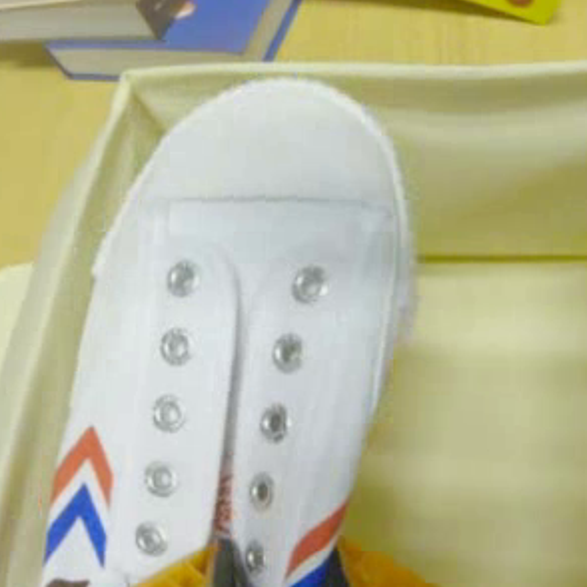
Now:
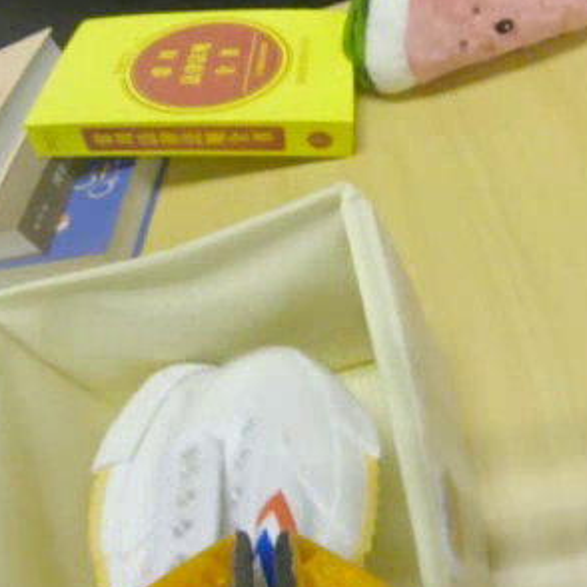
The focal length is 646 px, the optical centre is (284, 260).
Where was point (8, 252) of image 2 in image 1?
[111, 30]
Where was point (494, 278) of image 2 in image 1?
out of view
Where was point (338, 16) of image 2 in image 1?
out of view
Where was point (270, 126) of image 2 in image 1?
out of view
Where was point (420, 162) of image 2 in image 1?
out of view
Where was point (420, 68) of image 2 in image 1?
out of view
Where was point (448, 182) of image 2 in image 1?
out of view
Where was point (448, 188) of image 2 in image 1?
out of view
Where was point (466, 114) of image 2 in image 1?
out of view
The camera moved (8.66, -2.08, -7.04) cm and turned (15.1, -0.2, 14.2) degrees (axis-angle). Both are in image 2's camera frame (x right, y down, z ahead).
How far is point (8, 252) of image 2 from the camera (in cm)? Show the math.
In image 1: (111, 30)
Lens distortion: too large to triangulate
Depth ≈ 51.0 cm
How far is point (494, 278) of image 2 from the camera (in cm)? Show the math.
In image 1: out of view, so can't triangulate
Depth ≈ 37.0 cm
